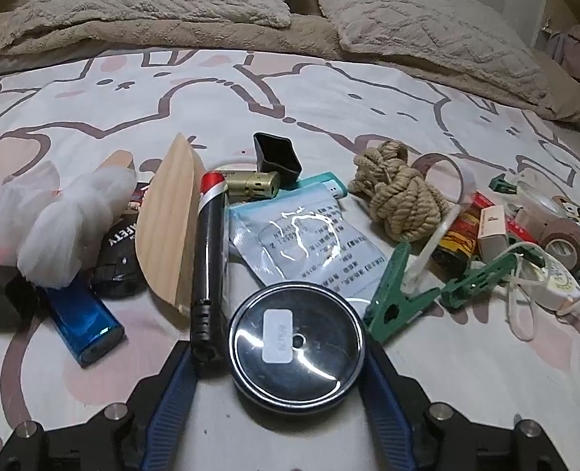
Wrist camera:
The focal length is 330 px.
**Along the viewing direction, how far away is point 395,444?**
roughly 0.071 m

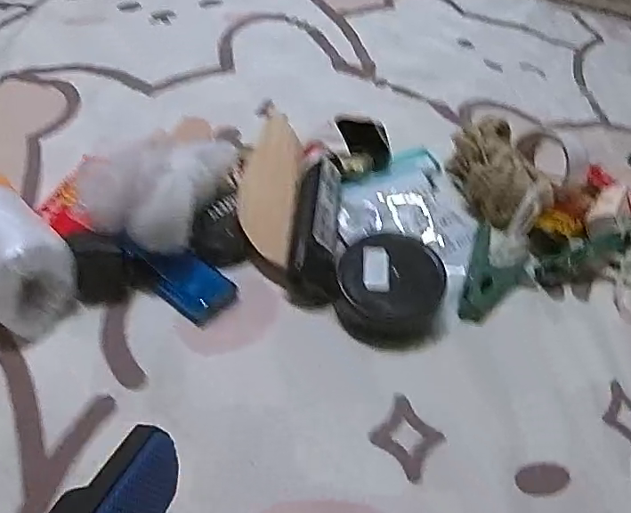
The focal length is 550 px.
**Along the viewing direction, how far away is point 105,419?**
roughly 0.187 m

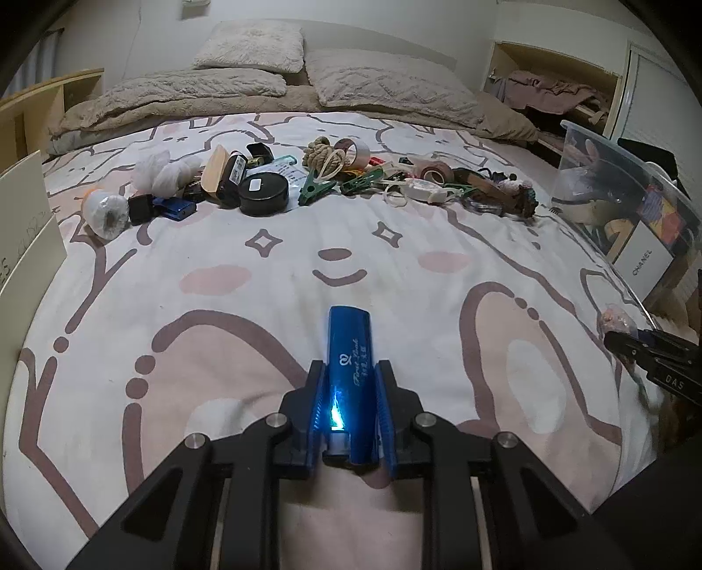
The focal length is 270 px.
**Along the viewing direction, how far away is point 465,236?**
roughly 0.240 m

